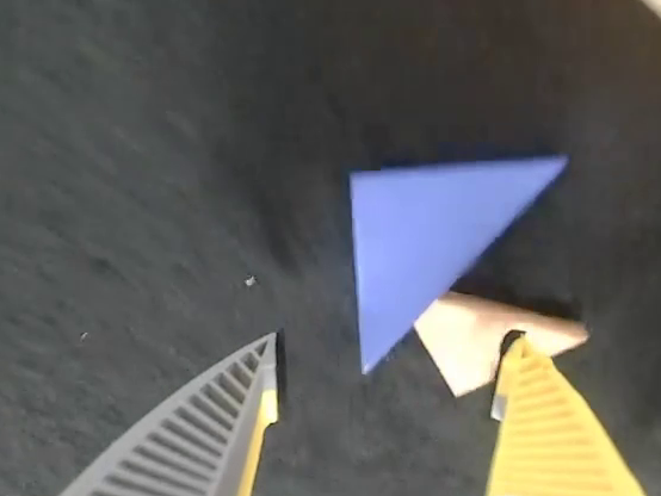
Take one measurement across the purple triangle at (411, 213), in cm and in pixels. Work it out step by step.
True size ≈ 3.4 cm
Endpoints: (367, 171), (467, 267)
Size in pixels = √((467 - 367)² + (267 - 171)²) = 139 px
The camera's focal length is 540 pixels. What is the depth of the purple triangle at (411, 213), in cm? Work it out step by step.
Distance = focal length × true size / size in pixels = 540 × 3.4 / 139 = 13.2 cm
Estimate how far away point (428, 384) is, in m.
0.154
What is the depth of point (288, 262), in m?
0.148
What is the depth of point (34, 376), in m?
0.176
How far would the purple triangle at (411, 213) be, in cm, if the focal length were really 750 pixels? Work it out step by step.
Distance = focal length × true size / size in pixels = 750 × 3.4 / 139 = 18.3 cm
